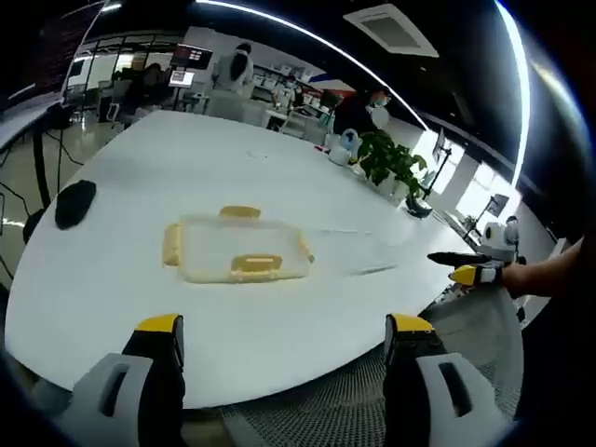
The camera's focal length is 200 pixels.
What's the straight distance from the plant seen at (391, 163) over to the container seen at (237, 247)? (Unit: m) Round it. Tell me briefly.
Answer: ~0.80 metres
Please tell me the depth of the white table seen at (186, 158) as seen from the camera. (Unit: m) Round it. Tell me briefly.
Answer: Approximately 0.40 metres.
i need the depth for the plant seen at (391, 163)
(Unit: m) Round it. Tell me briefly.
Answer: Somewhere near 0.78 metres.
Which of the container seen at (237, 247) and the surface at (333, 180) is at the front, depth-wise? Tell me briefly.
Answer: The container seen at (237, 247) sits closer.
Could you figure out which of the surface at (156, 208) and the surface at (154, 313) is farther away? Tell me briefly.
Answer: The surface at (156, 208) sits farther back.
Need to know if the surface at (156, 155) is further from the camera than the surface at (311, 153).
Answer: nope
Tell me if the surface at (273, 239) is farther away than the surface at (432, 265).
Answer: nope
